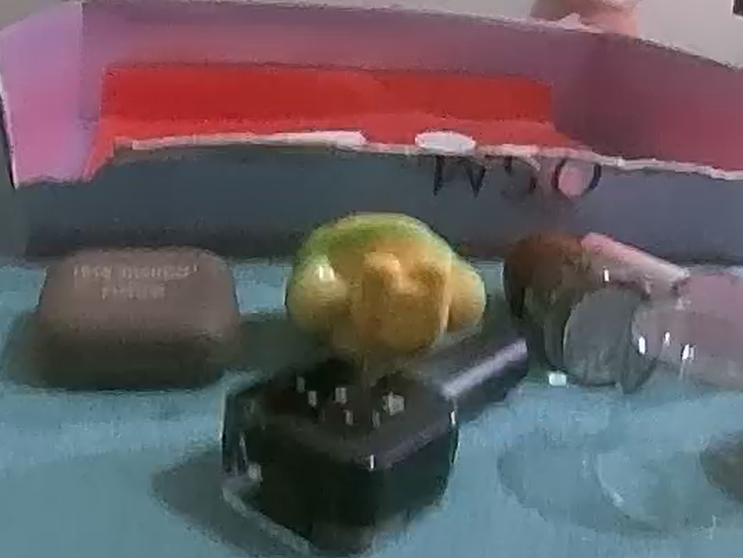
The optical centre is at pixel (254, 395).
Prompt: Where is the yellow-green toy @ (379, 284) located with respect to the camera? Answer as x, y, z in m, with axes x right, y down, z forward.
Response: (0.028, -0.015, 0.184)

